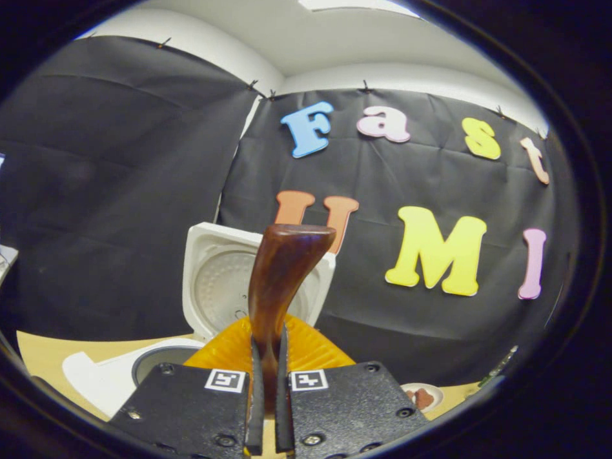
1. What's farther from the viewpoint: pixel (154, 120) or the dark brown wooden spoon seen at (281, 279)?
It would be pixel (154, 120).
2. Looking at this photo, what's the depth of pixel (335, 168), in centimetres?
Roughly 80 cm.
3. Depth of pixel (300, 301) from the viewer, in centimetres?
About 26 cm.
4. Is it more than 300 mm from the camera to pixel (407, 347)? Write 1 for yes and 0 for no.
1
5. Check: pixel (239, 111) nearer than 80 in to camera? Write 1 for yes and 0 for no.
1
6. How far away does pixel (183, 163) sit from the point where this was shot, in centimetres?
72 cm from the camera.
